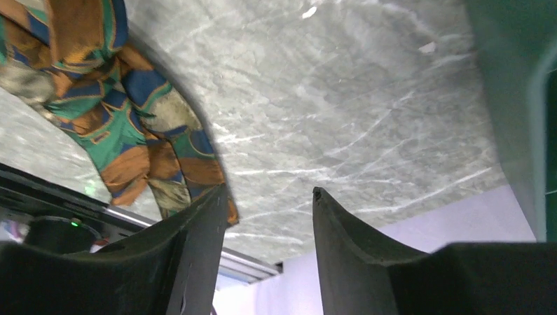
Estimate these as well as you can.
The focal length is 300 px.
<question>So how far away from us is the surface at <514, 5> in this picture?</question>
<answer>Around 4.1 in.</answer>
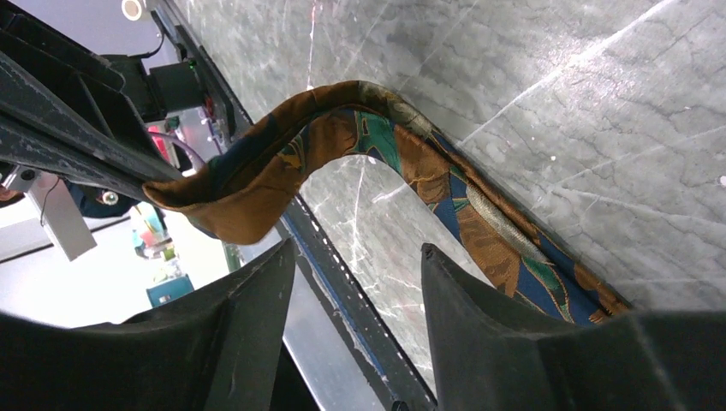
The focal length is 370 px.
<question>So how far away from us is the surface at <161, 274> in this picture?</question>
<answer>Around 106.0 in.</answer>
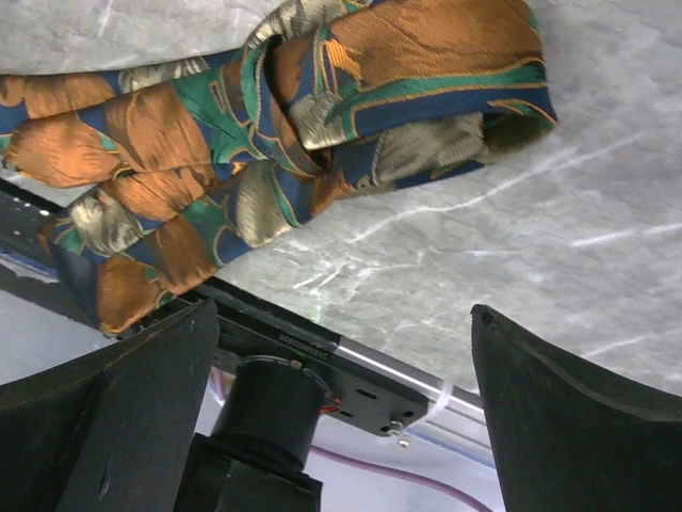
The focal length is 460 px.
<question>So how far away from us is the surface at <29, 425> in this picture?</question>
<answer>Around 2.6 in.</answer>
